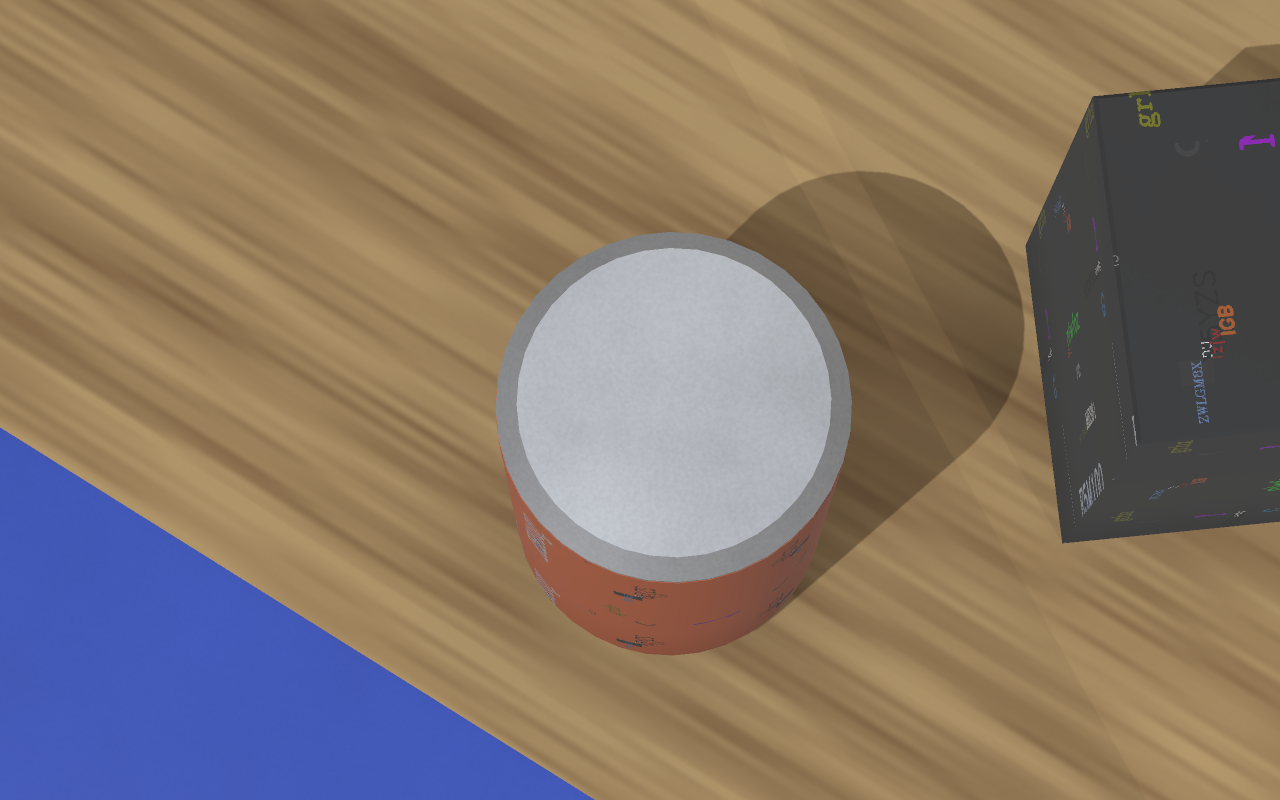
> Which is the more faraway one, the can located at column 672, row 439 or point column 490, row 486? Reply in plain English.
Looks like point column 490, row 486.
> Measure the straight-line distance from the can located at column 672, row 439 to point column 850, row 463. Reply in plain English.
About 129 millimetres, straight-line.
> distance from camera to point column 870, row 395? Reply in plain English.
Looks like 801 millimetres.
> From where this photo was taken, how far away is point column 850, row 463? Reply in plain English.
That's 798 millimetres.
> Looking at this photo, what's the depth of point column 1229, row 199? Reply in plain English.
Maybe 681 millimetres.
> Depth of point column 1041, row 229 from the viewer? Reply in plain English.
Roughly 777 millimetres from the viewpoint.
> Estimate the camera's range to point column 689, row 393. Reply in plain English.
About 677 millimetres from the camera.
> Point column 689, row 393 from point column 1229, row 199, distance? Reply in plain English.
Roughly 107 millimetres.
